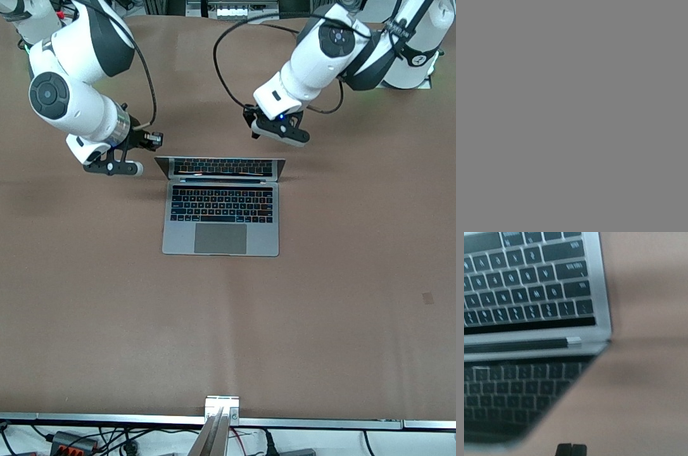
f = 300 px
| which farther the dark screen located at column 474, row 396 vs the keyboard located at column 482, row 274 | the keyboard |
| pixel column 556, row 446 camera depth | 15.5 in |
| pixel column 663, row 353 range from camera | 12.0 in |
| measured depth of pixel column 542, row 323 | 12.6 in |
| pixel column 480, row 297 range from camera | 13.0 in |
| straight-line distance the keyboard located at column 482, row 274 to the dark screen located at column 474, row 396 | 6.6 in |
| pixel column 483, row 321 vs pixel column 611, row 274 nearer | pixel column 611, row 274 |
